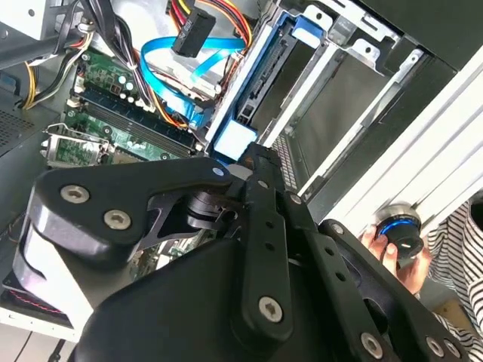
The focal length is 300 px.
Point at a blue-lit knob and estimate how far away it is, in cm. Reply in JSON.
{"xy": [400, 227], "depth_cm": 41.6}
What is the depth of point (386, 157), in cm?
39.6
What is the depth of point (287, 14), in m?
0.180
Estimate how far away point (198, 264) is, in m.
0.075
